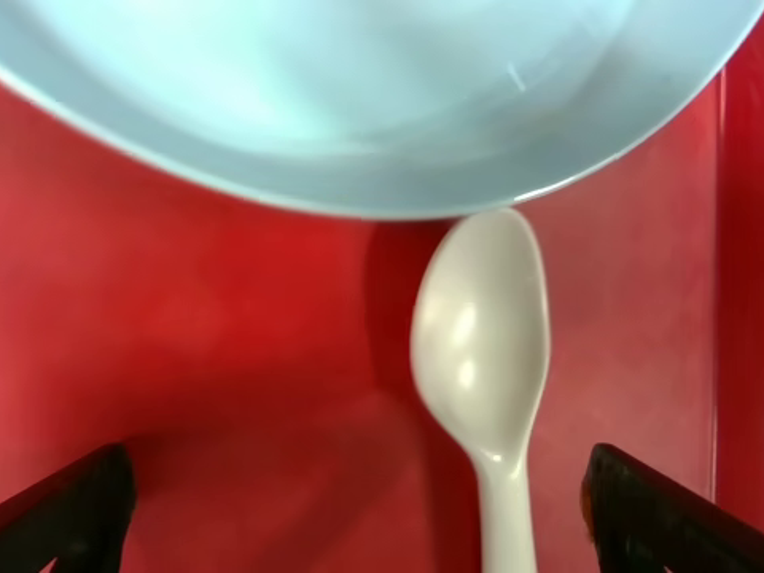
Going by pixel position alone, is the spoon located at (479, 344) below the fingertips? No.
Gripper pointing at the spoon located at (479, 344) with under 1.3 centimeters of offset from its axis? no
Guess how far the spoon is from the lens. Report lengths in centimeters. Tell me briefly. Roughly 10.8 centimeters.
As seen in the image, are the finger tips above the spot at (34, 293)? No.
